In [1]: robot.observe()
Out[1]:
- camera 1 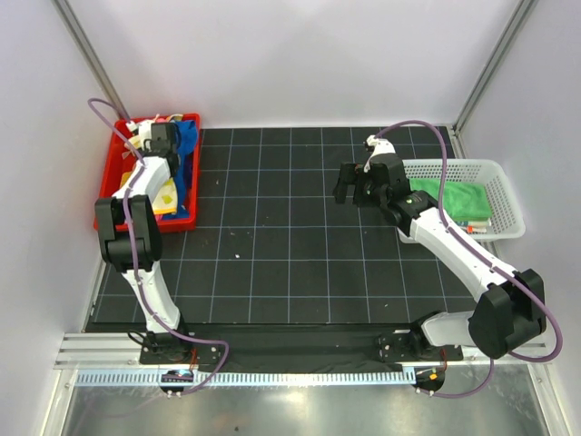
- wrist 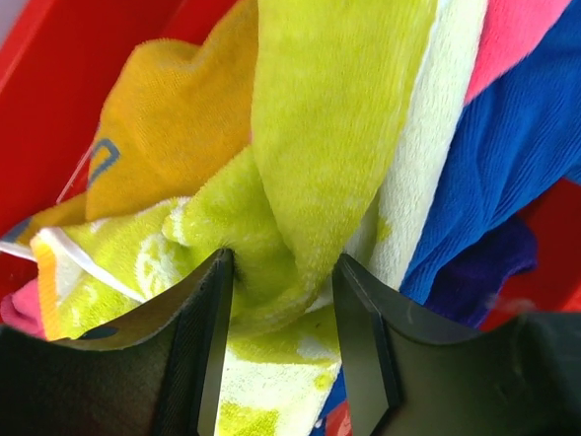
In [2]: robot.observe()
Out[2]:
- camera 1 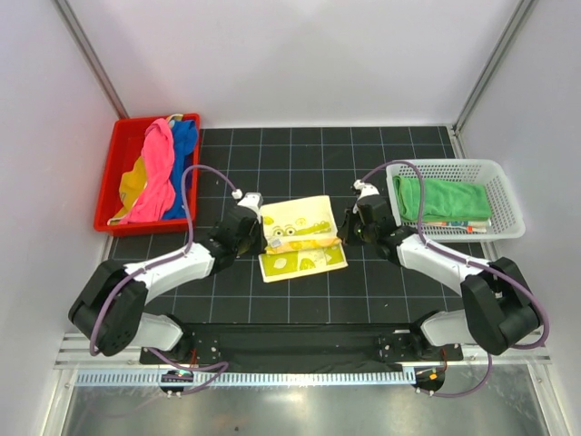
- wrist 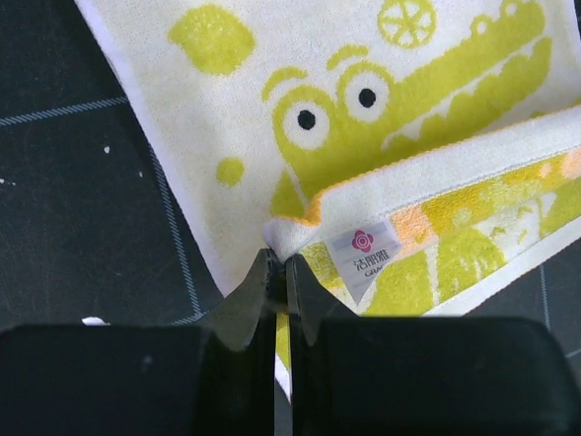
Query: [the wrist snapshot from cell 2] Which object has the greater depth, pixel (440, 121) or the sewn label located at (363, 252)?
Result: pixel (440, 121)
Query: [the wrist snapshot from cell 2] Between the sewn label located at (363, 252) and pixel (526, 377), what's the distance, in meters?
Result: 0.127
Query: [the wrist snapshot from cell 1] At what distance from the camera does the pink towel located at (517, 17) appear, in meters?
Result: 0.121
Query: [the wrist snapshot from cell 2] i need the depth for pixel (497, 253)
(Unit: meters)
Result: 0.226
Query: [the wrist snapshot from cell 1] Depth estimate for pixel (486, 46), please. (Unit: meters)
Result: 0.125
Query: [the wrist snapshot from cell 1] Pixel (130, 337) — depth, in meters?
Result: 0.071
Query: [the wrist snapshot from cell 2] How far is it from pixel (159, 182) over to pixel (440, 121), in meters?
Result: 0.146
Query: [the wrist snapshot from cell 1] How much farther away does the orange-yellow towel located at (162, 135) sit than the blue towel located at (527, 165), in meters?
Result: 0.049
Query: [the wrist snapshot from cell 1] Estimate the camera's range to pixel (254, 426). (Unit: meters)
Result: 0.174
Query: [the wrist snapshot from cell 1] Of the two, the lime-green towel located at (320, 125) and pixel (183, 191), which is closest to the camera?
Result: lime-green towel located at (320, 125)
